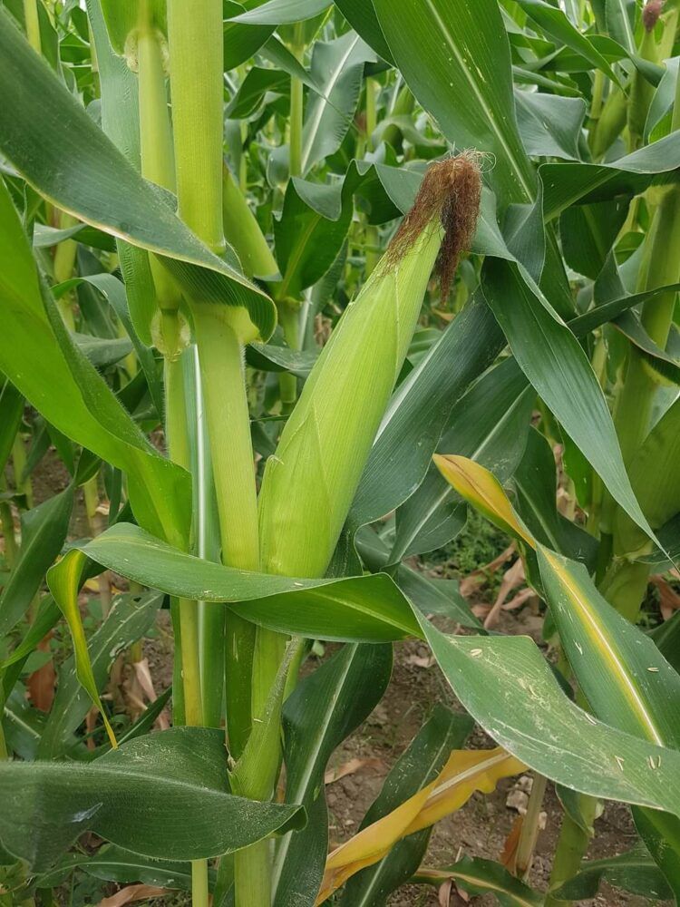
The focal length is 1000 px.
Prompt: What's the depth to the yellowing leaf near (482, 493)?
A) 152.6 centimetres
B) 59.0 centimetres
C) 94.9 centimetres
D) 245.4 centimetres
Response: B) 59.0 centimetres

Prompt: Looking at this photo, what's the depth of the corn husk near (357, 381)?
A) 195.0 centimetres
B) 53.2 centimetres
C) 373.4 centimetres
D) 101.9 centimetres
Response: B) 53.2 centimetres

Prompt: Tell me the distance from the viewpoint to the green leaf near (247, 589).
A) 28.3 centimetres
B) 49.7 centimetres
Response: B) 49.7 centimetres

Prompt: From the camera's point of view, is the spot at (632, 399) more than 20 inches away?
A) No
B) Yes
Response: B) Yes

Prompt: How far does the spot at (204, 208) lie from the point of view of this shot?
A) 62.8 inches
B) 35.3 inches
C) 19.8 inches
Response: C) 19.8 inches

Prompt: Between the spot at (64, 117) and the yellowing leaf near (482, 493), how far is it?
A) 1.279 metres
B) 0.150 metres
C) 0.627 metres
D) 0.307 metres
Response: D) 0.307 metres

